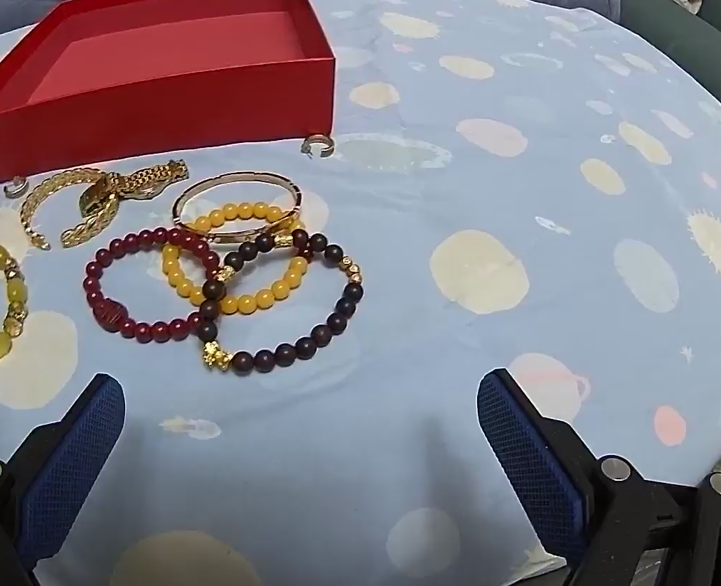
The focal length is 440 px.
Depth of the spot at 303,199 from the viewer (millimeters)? About 212 millimeters from the camera.
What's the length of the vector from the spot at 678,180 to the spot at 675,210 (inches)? I'd say 1.8 inches.
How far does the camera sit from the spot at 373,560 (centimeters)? It's 12.2 centimeters away.
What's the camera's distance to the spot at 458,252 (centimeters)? It's roughly 20.1 centimeters from the lens.
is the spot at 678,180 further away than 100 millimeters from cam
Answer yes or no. Yes.
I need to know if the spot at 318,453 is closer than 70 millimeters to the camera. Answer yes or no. No.
